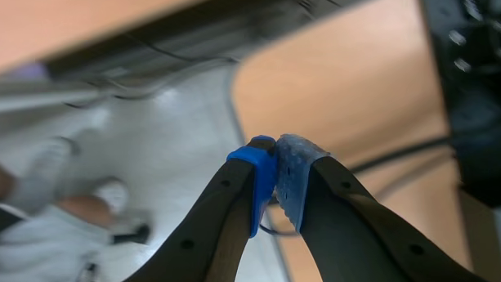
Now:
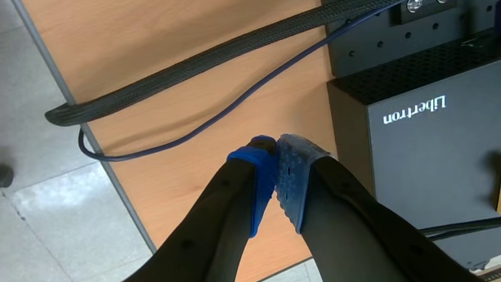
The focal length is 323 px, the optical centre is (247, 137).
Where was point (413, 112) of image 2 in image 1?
out of view
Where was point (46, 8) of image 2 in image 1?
[254, 131]
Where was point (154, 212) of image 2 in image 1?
[304, 278]
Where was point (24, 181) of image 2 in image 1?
[158, 240]
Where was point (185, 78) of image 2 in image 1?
hidden
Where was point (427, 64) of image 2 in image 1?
out of view
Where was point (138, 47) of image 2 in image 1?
hidden
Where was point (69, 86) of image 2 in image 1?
hidden
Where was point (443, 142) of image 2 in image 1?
out of view
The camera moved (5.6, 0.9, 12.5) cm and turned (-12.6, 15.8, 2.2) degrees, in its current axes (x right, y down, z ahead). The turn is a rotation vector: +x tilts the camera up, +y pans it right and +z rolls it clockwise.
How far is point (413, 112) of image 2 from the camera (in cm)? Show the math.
Same point in image 1: out of view, so can't triangulate
Depth: about 26.6 cm
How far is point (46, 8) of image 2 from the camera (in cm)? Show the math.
Same point in image 1: (254, 131)
Lens distortion: small
With the camera's turn undone = (254, 131) rotated by (12.6, -15.8, -2.2) degrees = (160, 58)
Parallax in x = 160 - 46 = 114 px
Pixels from centre = 160 - 247 = -87 px
Depth = (focal length * move right - pixels from centre * move ahead) / parallax = (323 * 5.6 - (-87) * 12.5) / 114 = (1808.8 - (-1087.5)) / 114 = 2896.3 / 114 = 25.4 cm
